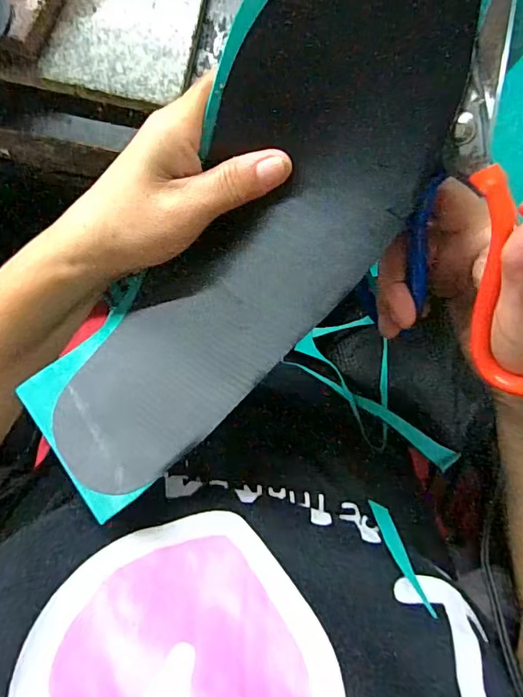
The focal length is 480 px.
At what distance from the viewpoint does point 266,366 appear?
8.83 inches

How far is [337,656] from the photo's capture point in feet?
0.696

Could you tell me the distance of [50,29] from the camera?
10.47 inches

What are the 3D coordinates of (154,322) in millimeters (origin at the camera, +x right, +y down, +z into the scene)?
(-55, -16, 246)

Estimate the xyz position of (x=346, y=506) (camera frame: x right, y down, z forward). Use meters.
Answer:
(0.049, 0.089, 0.308)

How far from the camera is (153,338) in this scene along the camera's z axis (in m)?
0.245

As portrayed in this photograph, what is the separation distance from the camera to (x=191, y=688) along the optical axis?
19.5 cm

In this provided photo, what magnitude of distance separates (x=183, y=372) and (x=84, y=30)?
0.227 m

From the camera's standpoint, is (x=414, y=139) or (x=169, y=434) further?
(x=169, y=434)

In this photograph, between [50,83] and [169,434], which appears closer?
[169,434]

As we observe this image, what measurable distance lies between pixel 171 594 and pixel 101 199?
0.580 feet

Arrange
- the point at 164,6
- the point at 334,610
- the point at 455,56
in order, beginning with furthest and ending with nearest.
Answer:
the point at 164,6 → the point at 334,610 → the point at 455,56

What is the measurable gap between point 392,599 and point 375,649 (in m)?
0.025

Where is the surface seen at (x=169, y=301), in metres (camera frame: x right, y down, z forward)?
(-0.048, -0.026, 0.243)

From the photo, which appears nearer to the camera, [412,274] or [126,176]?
[126,176]

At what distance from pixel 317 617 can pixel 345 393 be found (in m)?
0.195

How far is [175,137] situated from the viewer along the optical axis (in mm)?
196

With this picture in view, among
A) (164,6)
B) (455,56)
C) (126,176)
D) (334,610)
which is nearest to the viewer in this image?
(455,56)

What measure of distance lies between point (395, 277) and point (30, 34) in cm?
25.3

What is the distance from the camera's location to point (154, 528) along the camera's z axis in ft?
0.794

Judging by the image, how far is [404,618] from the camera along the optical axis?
23.2 centimetres

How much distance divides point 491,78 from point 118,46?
22.3 centimetres

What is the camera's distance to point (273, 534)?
10.02 inches
